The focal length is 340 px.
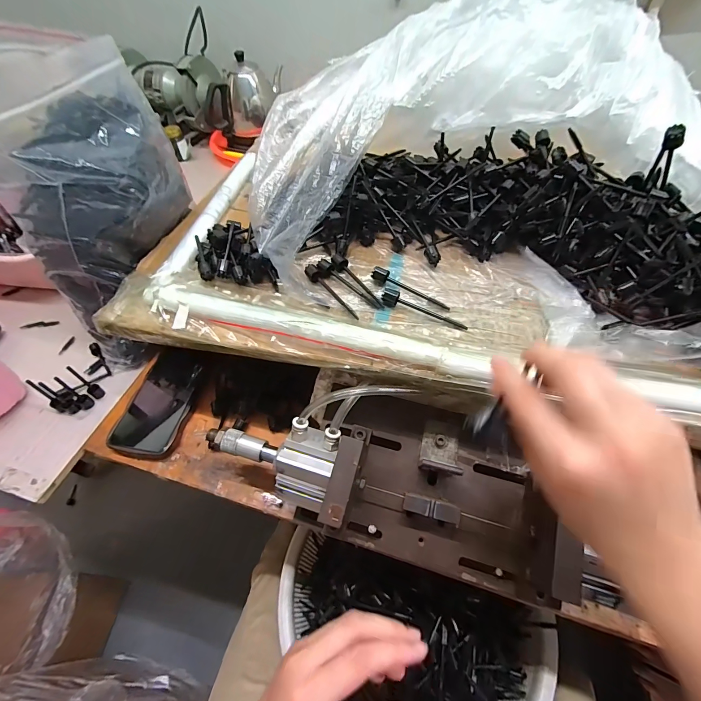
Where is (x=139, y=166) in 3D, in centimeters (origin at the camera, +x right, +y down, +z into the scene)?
(-22.2, -19.4, 35.8)

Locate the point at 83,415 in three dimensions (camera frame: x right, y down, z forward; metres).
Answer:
(-0.342, 0.084, 0.437)

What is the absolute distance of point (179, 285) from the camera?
349 millimetres

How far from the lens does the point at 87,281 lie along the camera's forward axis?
402 millimetres

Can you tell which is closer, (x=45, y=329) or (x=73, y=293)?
(x=73, y=293)

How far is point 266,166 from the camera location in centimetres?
38.1

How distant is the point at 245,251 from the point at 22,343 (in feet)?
1.42

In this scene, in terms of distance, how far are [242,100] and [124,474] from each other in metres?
1.11

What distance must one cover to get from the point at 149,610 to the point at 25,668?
0.35m

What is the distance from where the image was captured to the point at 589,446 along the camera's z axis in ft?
0.54

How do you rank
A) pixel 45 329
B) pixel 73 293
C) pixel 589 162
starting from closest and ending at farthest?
1. pixel 589 162
2. pixel 73 293
3. pixel 45 329

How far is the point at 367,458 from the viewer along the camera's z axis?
35.2cm

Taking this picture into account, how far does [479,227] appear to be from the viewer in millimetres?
388

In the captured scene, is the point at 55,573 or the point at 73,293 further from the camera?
the point at 55,573

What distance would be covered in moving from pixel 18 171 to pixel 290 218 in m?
0.27

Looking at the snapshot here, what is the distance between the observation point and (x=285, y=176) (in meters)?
0.37

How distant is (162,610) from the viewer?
90.8 cm

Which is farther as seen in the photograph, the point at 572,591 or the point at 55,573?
the point at 55,573

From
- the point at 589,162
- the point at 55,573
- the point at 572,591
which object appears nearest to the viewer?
the point at 572,591

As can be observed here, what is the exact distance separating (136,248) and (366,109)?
0.30 meters

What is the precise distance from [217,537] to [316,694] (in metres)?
0.95

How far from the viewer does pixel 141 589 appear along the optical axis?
3.055 ft

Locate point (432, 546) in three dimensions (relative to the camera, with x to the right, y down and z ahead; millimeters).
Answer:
(77, 183, 319)
